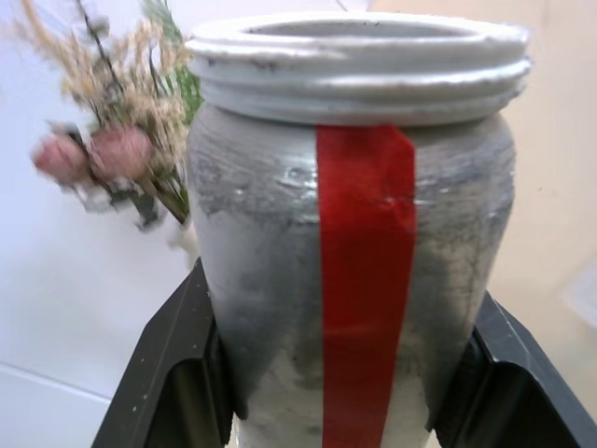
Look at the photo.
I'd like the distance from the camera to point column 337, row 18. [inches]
around 2.8 in
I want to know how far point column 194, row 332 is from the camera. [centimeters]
around 6.2 cm
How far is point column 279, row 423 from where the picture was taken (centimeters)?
around 6.5 cm
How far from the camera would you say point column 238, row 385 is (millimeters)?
around 67 mm
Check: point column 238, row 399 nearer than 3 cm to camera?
nope
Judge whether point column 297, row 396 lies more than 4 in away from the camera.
nope
